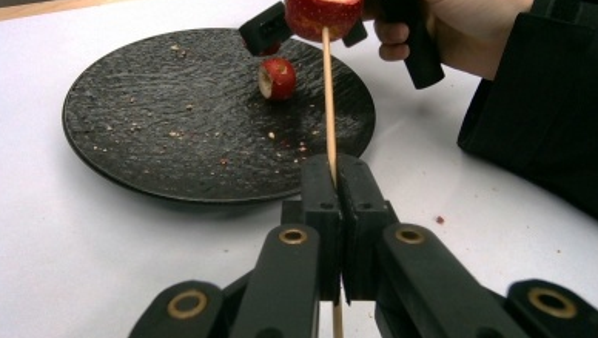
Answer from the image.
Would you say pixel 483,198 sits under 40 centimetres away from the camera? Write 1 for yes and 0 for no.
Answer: 1
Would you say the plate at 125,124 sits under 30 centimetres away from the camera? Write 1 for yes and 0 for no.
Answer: 1
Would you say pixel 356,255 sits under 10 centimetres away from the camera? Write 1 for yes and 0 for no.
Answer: 1
